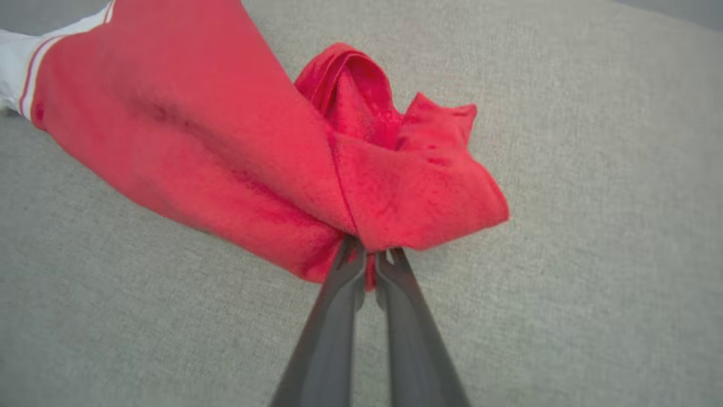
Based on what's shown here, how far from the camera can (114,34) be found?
176 millimetres

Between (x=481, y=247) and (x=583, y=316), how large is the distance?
0.06 m

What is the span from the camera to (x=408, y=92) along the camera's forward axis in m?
0.20

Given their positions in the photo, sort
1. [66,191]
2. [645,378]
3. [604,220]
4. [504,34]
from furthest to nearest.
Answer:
[504,34] > [66,191] > [604,220] > [645,378]

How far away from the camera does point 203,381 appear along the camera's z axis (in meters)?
0.14

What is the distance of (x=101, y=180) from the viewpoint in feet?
0.59

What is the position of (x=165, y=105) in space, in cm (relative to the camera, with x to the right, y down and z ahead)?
(-10.4, -5.2, 14.5)

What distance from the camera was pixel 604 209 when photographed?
161mm

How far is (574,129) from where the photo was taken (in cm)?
18.3

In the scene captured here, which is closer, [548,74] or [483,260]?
[483,260]

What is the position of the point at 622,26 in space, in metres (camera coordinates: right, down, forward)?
(0.235, -0.157, 0.233)

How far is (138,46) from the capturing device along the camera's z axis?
0.17m

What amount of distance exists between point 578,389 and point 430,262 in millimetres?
93

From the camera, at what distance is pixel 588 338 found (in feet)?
0.45

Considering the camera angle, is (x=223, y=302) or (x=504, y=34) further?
(x=504, y=34)

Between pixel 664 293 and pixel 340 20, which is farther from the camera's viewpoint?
pixel 340 20

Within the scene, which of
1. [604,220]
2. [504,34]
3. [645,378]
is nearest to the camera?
[645,378]

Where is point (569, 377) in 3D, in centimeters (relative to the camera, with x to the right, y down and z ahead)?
(10.4, 8.7, 13.2)

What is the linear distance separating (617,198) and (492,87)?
0.350 ft

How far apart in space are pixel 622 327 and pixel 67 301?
31.7 centimetres

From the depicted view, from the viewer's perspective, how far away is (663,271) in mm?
149

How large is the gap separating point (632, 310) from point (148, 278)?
271 millimetres

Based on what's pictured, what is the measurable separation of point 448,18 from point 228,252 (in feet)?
0.82
